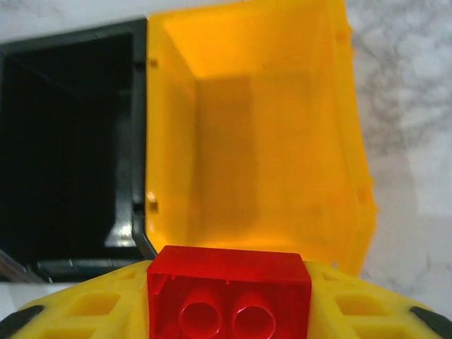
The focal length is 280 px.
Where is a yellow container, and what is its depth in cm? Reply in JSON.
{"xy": [256, 166], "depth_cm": 22.8}
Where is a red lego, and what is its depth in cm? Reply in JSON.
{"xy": [215, 293], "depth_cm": 7.1}
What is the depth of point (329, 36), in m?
0.161
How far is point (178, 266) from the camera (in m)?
0.074
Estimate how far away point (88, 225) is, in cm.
24.8
